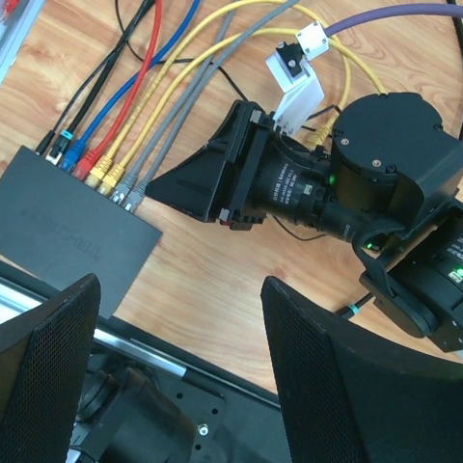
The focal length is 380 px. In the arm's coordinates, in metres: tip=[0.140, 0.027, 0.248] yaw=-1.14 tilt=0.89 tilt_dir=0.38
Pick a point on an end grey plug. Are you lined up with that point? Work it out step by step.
End grey plug: at (126, 182)
Where the gripper would land if lowered vertically: (167, 261)
Offset right in the picture ≈ -0.041 m
Offset up in the picture ≈ 0.077 m
Picture right, in the arm's axes = (cos(yaw), sin(yaw)) = (cos(-1.14), sin(-1.14)) = (0.418, -0.909)
Picture up, in the arm's axes = (-sin(yaw), cos(yaw)) = (0.909, 0.418)
Move = offset right × picture right + offset up × picture up = -0.041 × (0.418, -0.909) + 0.077 × (0.909, 0.418) = (0.053, 0.069) m
New position = tip + move = (0.140, 0.027) + (0.053, 0.069) = (0.193, 0.096) m
Length of the move = √(0.053² + 0.069²) = 0.087 m
Lined up (within 0.02 m)? 0.087 ≥ 0.02, so no
